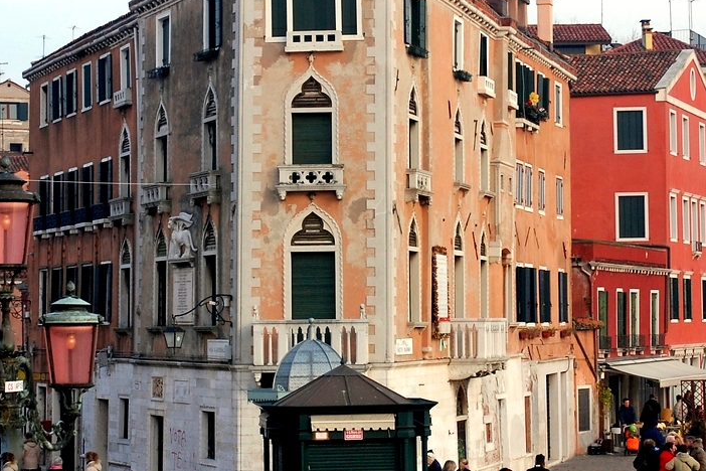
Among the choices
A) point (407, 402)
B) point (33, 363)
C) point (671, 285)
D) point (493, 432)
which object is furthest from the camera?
point (671, 285)

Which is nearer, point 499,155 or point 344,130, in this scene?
point 344,130

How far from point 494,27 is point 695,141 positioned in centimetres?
2035

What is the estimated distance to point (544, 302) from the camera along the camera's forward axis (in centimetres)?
4385

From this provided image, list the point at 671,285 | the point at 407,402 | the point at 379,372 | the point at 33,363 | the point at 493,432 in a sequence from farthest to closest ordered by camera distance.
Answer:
the point at 671,285 > the point at 33,363 > the point at 493,432 > the point at 379,372 > the point at 407,402

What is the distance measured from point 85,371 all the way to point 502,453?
24.0m

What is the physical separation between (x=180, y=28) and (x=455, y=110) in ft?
20.8

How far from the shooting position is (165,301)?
35158 millimetres

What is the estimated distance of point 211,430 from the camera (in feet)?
107

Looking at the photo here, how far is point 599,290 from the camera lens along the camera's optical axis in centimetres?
4826

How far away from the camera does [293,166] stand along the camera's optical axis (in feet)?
103

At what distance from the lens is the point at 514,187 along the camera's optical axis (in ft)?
134

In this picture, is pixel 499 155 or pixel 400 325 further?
pixel 499 155

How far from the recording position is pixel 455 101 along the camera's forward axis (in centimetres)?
3568

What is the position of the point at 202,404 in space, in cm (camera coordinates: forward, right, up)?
(3276, -308, -345)

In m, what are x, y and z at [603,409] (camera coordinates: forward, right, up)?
(48.36, 7.59, -5.25)

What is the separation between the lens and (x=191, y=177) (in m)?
32.9

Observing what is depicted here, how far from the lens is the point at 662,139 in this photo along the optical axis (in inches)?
2087

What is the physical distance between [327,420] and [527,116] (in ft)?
69.7

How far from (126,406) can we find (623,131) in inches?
878

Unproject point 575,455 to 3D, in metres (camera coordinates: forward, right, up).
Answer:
(45.52, 6.34, -6.25)

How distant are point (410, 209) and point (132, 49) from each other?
356 inches

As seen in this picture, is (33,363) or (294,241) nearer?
(294,241)
